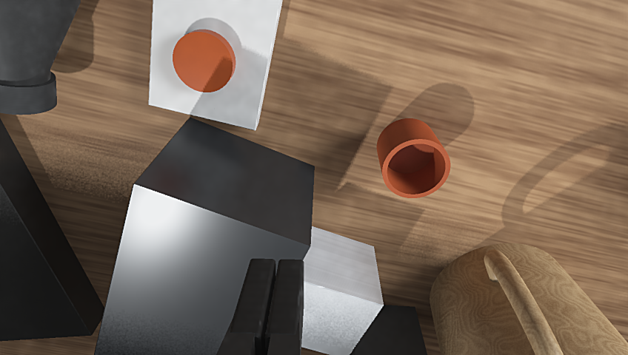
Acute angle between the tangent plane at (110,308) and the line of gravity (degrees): 90
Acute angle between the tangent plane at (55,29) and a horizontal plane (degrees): 79
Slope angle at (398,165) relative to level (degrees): 0
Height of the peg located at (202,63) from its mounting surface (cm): 0.7
